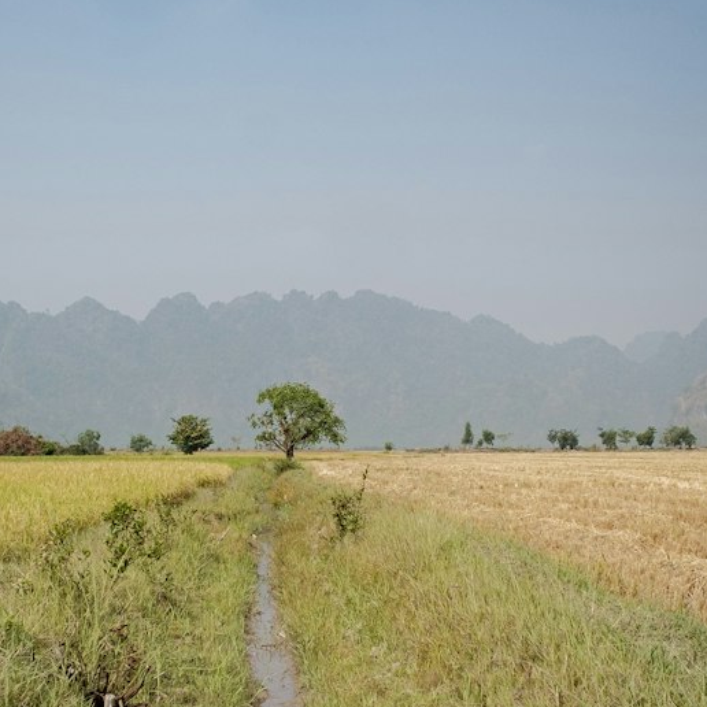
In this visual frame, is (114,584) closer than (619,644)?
No

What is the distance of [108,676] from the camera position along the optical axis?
7.45 m

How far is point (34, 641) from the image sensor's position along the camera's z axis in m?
7.26

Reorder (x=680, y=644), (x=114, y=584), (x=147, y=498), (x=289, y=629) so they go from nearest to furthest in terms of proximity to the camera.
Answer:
1. (x=680, y=644)
2. (x=114, y=584)
3. (x=289, y=629)
4. (x=147, y=498)

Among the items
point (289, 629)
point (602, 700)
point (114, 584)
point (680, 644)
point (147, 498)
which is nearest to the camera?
point (602, 700)

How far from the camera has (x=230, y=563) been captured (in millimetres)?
16764

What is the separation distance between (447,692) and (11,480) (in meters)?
22.0

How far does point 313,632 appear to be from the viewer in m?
11.3

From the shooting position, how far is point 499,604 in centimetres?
885

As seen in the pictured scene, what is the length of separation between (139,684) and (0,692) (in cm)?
219

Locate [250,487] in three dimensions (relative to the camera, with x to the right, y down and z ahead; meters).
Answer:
(-5.58, 7.35, 39.93)

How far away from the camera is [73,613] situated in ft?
27.7

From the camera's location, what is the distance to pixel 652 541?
688 inches

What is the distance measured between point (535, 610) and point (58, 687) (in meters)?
5.08

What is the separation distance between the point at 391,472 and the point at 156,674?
151 feet

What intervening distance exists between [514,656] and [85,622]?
4.84m

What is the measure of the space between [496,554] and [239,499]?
20071 mm

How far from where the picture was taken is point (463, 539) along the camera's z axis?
1394cm

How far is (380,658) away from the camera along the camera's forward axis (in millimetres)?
9467

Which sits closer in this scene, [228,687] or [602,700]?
[602,700]

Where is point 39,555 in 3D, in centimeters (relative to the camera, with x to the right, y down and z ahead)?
(-480, 311, 1097)

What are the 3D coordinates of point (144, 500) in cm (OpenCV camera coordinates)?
(-616, 442, 2164)

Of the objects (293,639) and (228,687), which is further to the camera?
(293,639)
